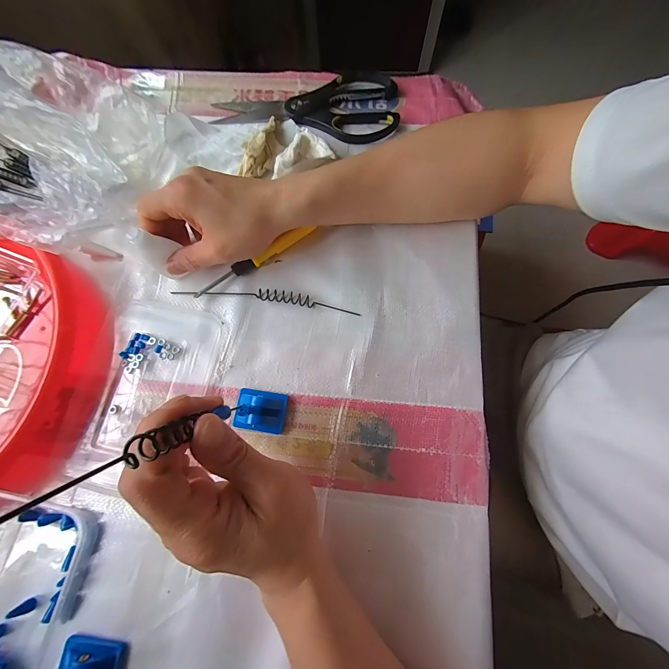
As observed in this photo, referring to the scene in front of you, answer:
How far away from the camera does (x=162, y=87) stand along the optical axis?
1.246 feet

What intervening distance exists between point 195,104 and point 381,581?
0.54 m

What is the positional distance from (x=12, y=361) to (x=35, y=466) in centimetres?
10.4

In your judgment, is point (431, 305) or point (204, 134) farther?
point (204, 134)

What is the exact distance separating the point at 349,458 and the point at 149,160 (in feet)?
1.31

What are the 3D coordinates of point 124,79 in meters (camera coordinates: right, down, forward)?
(-0.276, -0.335, 0.382)

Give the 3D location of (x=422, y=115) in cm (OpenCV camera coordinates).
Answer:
(10.6, -26.5, 35.1)

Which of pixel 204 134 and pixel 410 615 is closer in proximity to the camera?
pixel 410 615

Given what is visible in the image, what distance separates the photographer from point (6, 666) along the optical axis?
21.8 cm

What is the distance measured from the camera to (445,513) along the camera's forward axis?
0.771ft

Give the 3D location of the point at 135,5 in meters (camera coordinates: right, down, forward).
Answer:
(-0.503, -0.830, 0.733)

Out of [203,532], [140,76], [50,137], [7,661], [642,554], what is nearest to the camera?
[203,532]

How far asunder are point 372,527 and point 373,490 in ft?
0.09

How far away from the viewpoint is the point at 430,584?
22.2cm

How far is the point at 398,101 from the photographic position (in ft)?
1.17

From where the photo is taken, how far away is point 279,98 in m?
0.36

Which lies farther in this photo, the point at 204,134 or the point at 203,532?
the point at 204,134

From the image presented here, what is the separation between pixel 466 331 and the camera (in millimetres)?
270

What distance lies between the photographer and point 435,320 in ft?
0.91

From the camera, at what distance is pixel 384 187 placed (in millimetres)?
260

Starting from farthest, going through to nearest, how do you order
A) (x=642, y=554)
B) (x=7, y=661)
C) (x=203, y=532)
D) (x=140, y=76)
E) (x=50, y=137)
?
(x=140, y=76) → (x=50, y=137) → (x=7, y=661) → (x=642, y=554) → (x=203, y=532)

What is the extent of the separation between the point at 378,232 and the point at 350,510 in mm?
261

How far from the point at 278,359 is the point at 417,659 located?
24.4cm
